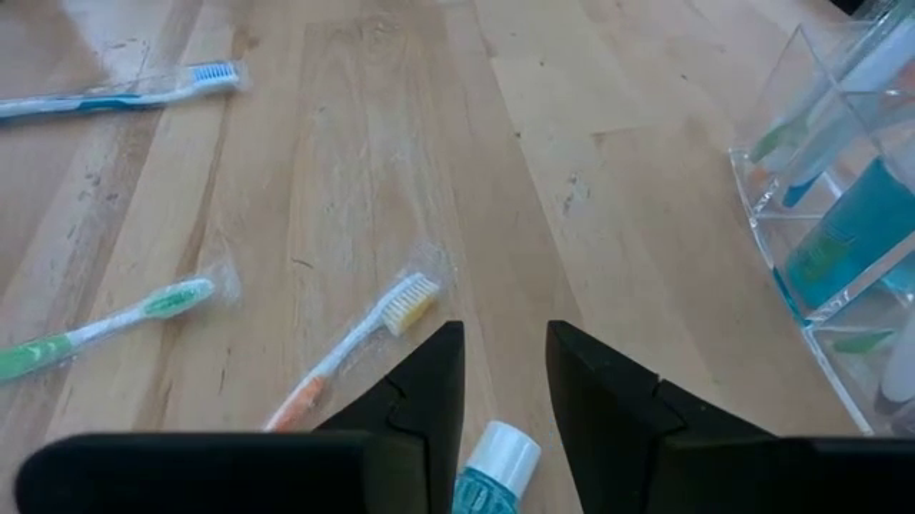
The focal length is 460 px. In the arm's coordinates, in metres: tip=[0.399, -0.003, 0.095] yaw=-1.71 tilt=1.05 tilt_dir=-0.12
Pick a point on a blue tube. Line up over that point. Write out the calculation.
Blue tube: pixel (858, 229)
Spot straight below the gripper: (498, 441)
Error right in the image ≈ 0.145 m
Error up in the image ≈ 0.069 m
Image right, in the arm's axes = (cos(yaw), sin(yaw)) = (cos(-1.71), sin(-1.71)) = (-0.139, -0.990)
Image up, in the arm's axes = (-sin(yaw), cos(yaw)) = (0.990, -0.139)
Move = error right × image right + error up × image up = 0.145 × (-0.139, -0.990) + 0.069 × (0.990, -0.139) = (0.048, -0.153) m
Target = tip + move = (0.399, -0.003) + (0.048, -0.153) = (0.447, -0.156) m
Length of the move = √(0.048² + (-0.153)²) = 0.160 m
Already lined up (within 0.02 m)? 0.160 ≥ 0.02, so no
